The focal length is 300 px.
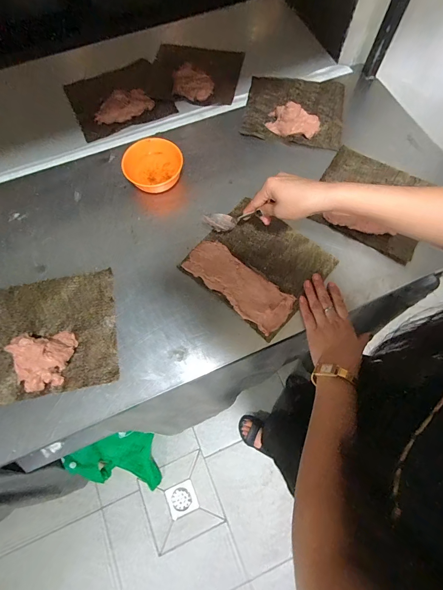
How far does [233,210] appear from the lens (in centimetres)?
55.6

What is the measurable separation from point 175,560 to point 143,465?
322mm

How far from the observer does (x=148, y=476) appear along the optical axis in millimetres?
1098

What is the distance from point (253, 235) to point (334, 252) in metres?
0.142

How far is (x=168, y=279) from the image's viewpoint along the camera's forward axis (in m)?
0.508

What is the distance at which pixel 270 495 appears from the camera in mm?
1101

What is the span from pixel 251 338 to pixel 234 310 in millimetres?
53

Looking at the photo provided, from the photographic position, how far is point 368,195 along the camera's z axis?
35.7cm

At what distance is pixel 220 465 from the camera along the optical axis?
1141 millimetres

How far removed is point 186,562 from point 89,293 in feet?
3.492

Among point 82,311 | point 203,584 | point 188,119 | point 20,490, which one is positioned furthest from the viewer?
point 203,584

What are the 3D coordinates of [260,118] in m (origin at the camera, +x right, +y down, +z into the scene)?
(0.081, -0.367, 0.629)

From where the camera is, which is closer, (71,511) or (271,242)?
(271,242)

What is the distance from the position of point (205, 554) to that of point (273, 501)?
0.949 feet

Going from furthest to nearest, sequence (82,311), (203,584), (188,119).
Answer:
(203,584), (188,119), (82,311)

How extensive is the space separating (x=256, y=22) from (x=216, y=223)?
654 mm

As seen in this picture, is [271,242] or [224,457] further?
[224,457]

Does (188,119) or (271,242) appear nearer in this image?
(271,242)

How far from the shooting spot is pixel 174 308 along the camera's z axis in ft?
1.606

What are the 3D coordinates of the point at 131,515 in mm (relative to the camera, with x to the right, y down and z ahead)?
(-318, 783, 1076)

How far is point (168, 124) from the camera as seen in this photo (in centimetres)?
63.7

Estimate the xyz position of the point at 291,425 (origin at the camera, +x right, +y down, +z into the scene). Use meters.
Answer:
(0.269, 0.502, 1.163)

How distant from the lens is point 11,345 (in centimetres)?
43.8
